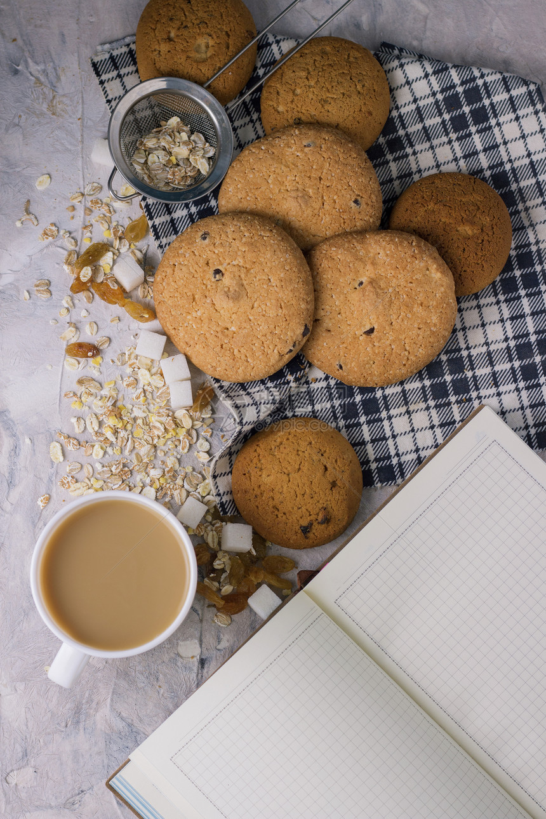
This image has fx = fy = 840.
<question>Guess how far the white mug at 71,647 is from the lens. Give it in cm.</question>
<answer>43.7 cm.</answer>
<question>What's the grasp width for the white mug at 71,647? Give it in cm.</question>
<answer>8.3 cm.</answer>
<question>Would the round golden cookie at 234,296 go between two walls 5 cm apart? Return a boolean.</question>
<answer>False</answer>
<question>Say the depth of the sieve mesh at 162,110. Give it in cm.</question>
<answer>49.3 cm.</answer>
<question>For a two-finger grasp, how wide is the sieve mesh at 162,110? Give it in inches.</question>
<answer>2.8 in.</answer>
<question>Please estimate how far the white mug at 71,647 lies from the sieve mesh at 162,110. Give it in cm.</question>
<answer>30.5 cm.</answer>
